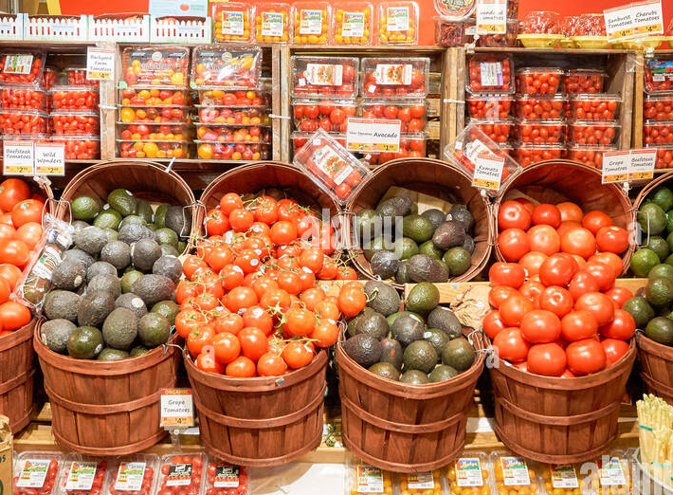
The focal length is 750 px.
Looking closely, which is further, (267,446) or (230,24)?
(230,24)

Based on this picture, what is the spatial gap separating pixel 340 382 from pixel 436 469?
473 millimetres

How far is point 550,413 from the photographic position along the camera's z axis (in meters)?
2.59

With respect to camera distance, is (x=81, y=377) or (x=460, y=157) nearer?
(x=81, y=377)

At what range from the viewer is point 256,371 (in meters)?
2.54

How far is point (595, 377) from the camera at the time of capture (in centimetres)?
254

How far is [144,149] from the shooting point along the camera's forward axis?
3.45 m

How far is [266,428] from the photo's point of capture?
8.33 ft

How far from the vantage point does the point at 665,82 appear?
3.53 meters

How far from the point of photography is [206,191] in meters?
3.34

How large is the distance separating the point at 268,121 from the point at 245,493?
66.5 inches

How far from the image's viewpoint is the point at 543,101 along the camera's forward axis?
355cm

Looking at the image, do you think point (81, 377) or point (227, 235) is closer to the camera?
point (81, 377)

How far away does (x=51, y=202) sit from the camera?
3.41 metres

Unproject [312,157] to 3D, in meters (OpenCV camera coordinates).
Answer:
(-0.11, -0.39, 3.32)

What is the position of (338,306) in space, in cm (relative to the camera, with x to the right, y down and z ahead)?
(1, 23, 289)

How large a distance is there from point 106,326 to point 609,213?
7.37ft

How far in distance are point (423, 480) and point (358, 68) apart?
189 cm

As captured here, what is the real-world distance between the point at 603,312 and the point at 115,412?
5.86ft

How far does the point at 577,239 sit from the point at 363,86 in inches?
47.3

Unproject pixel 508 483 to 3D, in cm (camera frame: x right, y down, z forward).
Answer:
(62, 85, 266)
